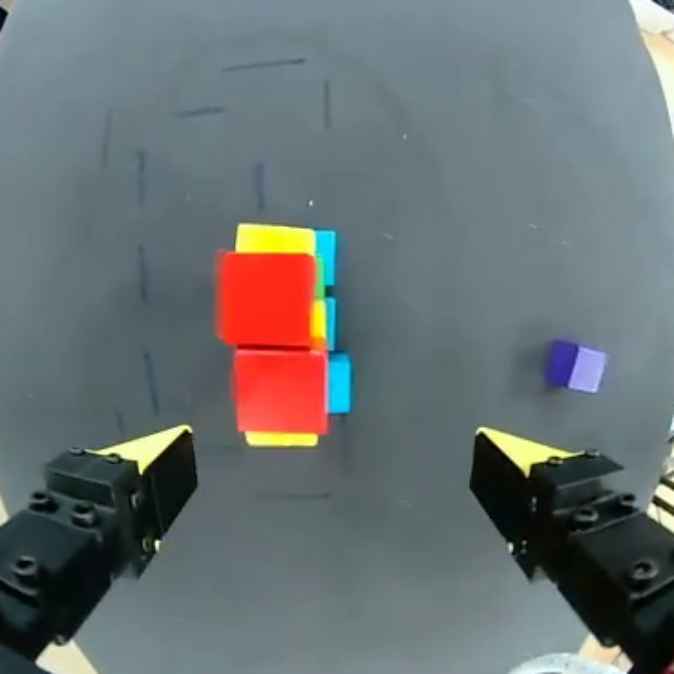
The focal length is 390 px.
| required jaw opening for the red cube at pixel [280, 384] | 3.0 centimetres. |
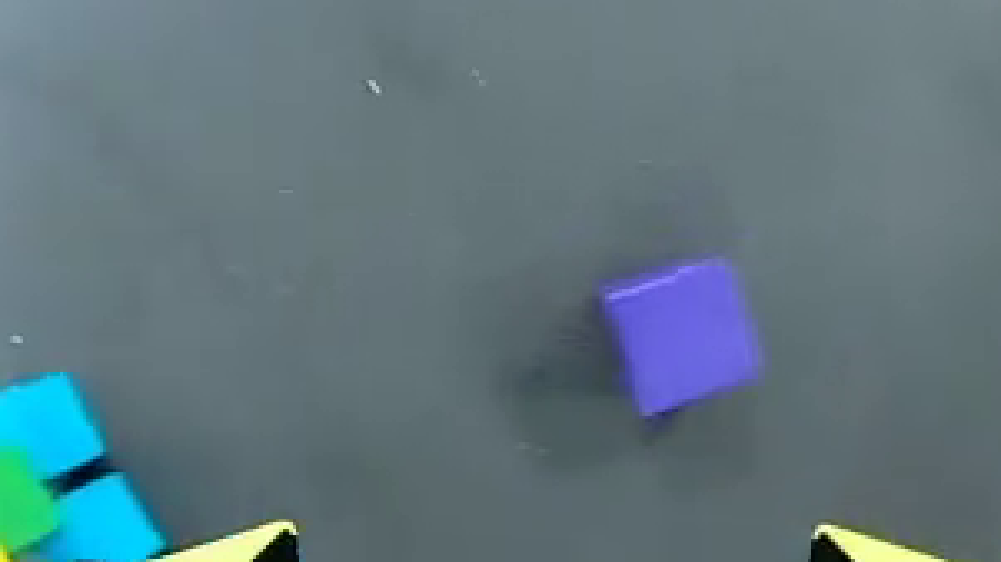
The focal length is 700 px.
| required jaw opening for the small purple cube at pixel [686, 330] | 3.0 centimetres. |
